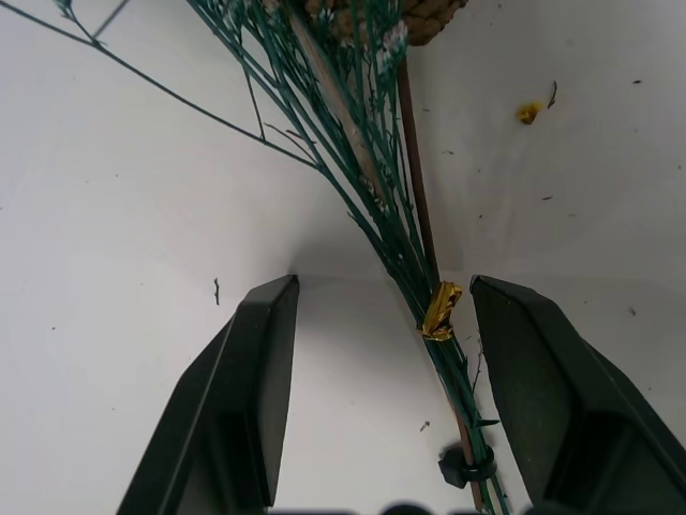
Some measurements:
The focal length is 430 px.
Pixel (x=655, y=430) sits 63 millimetres from the camera.
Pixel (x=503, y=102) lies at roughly 100 millimetres from the camera.
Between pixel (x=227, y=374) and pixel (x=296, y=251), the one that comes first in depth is pixel (x=227, y=374).
